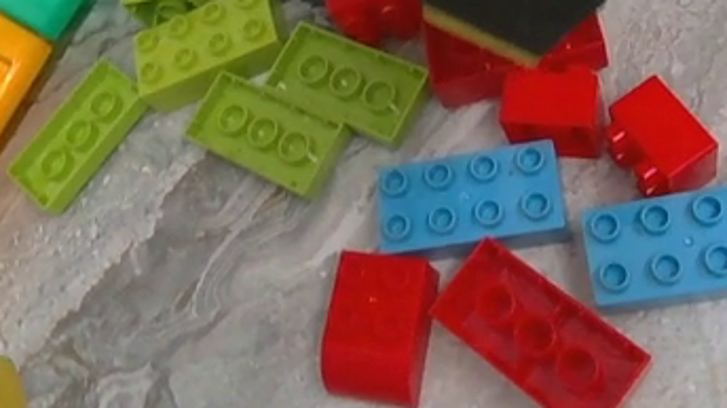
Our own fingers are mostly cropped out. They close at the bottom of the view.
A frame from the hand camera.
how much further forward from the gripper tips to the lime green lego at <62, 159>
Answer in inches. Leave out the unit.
9.2
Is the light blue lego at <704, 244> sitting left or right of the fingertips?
right
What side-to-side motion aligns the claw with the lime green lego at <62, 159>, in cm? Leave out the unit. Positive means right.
-15.7
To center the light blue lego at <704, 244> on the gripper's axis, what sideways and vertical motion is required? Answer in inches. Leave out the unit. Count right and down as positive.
3.3, 3.2
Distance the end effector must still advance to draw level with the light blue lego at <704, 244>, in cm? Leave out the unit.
14.3
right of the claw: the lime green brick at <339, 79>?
no
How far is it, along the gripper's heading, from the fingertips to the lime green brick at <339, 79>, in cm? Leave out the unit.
23.2
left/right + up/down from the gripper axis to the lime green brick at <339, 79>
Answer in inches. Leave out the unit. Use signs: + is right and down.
-1.5, 2.6
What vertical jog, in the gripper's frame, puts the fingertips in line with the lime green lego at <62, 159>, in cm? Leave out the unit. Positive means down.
10.5
